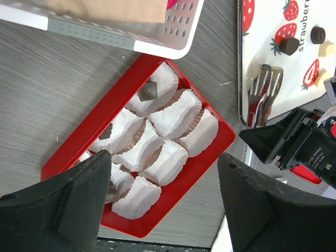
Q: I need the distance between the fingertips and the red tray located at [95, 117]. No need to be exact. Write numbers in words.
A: eighteen centimetres
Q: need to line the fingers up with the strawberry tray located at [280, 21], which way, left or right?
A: right
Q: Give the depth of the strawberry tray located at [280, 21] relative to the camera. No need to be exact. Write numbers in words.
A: forty centimetres
